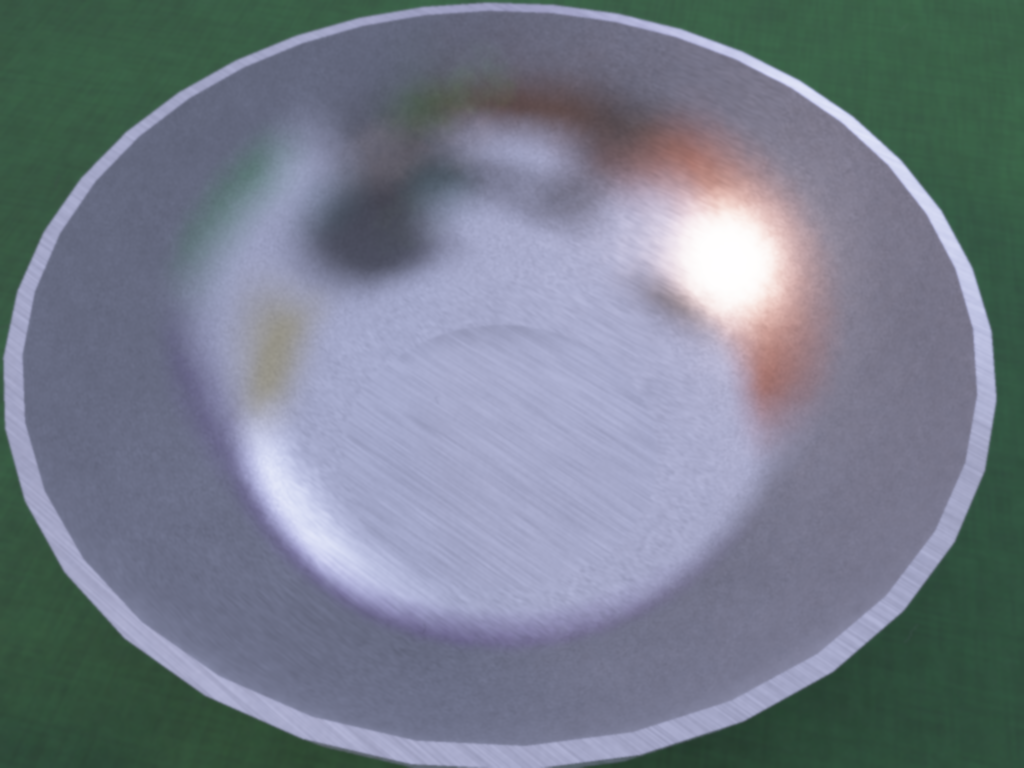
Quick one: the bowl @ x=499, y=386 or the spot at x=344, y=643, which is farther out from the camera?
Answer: the bowl @ x=499, y=386
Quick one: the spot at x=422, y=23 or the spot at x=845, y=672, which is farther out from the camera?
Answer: the spot at x=422, y=23
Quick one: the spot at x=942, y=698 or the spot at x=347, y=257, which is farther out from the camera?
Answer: the spot at x=347, y=257
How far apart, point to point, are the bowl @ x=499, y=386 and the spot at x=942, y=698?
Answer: 11.1 cm
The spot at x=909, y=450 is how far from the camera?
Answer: 18.3 cm
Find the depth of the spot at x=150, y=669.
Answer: 19.9 cm
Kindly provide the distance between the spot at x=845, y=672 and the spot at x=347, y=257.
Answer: 14.2 cm
